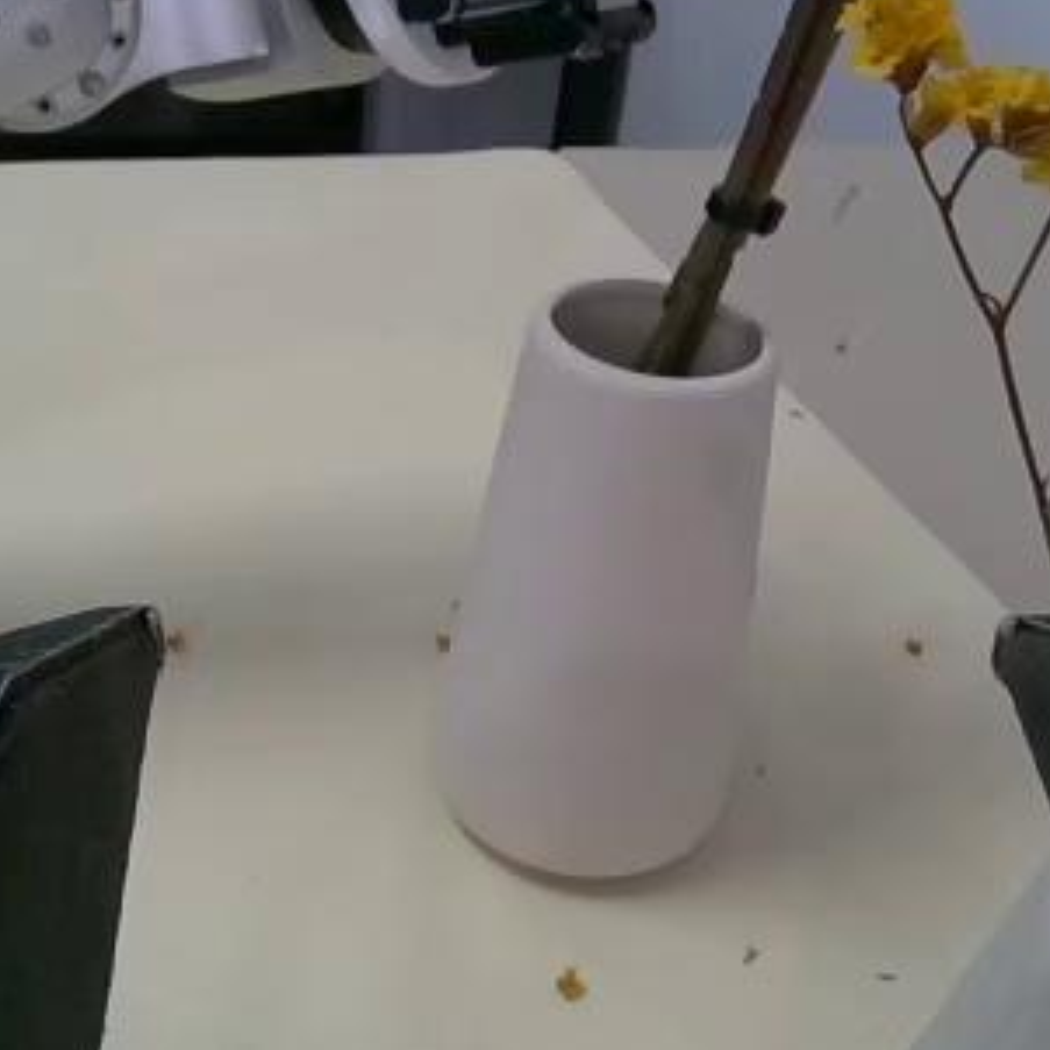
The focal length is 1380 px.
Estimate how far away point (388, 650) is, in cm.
42.4
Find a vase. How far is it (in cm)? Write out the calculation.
Pixel: (587, 706)
Edge pixels: (568, 875), (652, 285)
Size in pixels = √((652 - 568)² + (875 - 285)²) = 596 px
Physical size ≈ 14.6 cm
Distance = focal length × physical size / size in pixels = 1380 × 14.6 / 596 = 33.8 cm
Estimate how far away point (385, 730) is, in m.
0.394
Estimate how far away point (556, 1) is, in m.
0.277
